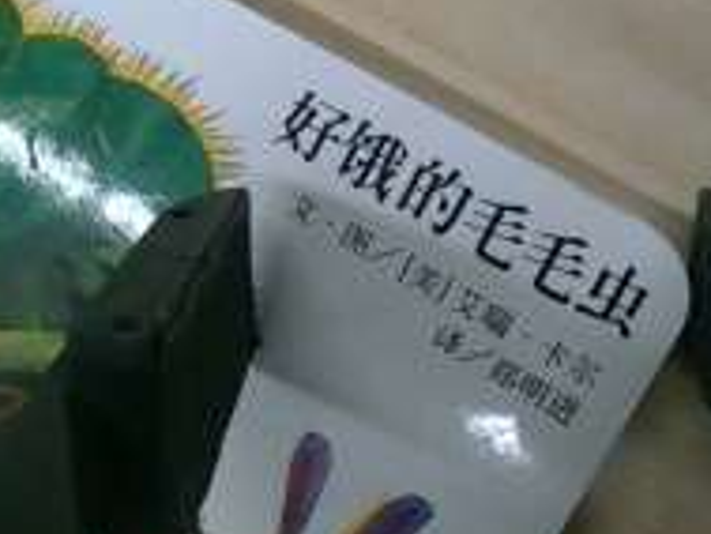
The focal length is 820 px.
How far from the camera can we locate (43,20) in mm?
143

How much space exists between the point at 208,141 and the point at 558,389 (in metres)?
0.068

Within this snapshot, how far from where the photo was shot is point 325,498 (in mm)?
133

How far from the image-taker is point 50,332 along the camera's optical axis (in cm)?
14.2

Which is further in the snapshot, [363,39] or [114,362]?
[363,39]

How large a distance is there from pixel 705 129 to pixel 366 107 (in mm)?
51

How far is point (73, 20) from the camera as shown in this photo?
0.462 feet

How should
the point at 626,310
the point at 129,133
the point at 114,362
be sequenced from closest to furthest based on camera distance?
the point at 114,362, the point at 626,310, the point at 129,133

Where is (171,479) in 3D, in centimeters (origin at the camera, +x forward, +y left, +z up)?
(7.5, 1.6, -1.9)

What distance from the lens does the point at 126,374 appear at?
0.072 metres

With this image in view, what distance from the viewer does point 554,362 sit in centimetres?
12.1

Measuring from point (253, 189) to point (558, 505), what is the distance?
6.8 cm

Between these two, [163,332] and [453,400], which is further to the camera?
[453,400]

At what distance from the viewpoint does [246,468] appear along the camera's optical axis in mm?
137

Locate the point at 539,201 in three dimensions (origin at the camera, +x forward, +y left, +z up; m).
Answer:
(0.120, -0.028, 0.010)

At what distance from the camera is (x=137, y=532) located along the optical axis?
76mm

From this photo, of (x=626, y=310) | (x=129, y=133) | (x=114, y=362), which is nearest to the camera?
(x=114, y=362)

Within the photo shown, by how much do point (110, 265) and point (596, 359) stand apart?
0.260 ft

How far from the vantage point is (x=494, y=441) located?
0.409 feet

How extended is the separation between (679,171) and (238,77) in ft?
0.231

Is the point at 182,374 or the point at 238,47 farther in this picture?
the point at 238,47

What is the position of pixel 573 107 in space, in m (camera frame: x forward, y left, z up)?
(0.119, -0.033, 0.024)
